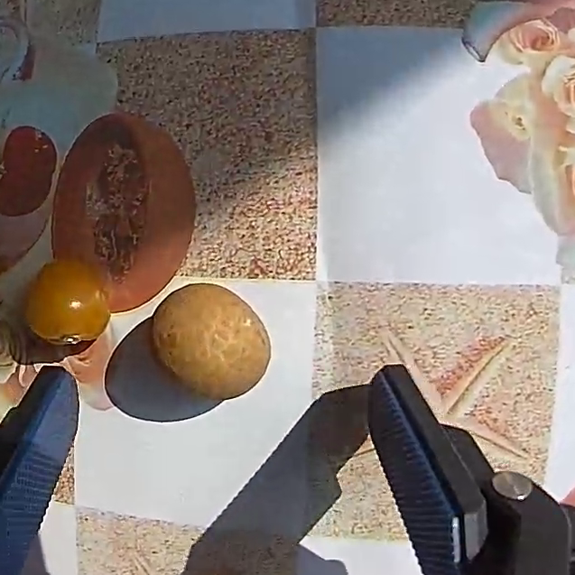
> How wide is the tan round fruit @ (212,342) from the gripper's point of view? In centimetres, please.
About 2.7 cm across.
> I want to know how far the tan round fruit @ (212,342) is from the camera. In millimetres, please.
It's roughly 114 mm from the lens.
